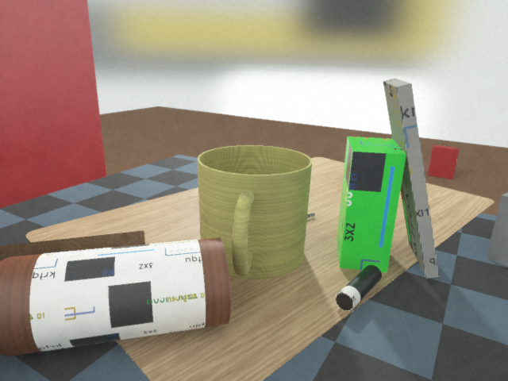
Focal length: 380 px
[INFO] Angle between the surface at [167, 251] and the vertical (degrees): 82
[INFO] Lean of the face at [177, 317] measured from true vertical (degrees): 9
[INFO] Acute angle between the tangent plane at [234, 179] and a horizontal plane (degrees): 89
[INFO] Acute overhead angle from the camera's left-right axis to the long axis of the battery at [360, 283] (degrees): 51
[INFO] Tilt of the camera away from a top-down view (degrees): 70
